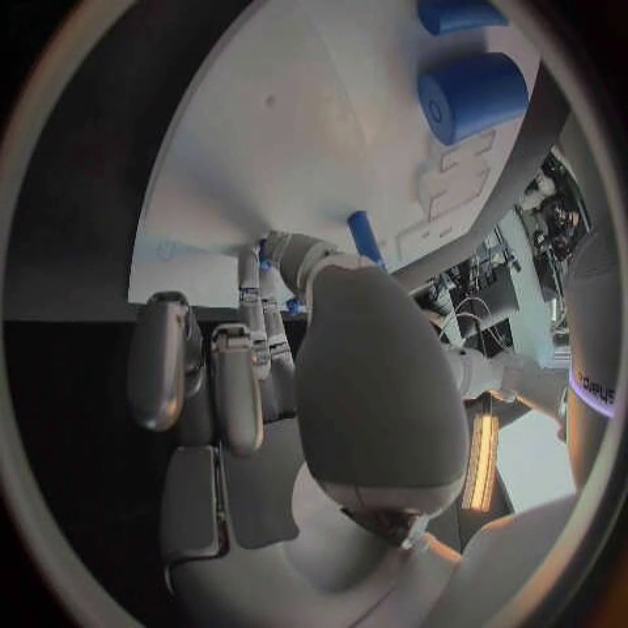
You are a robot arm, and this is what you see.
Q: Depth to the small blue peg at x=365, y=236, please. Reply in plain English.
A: Roughly 121 millimetres from the viewpoint.
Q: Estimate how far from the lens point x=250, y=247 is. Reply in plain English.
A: Maybe 136 millimetres.
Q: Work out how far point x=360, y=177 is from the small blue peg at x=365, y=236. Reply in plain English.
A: Straight line: 35 millimetres.
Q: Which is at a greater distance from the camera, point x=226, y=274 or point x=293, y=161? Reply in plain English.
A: Point x=226, y=274 sits farther back.
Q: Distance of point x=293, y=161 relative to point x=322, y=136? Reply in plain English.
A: Best guess: 19 millimetres.
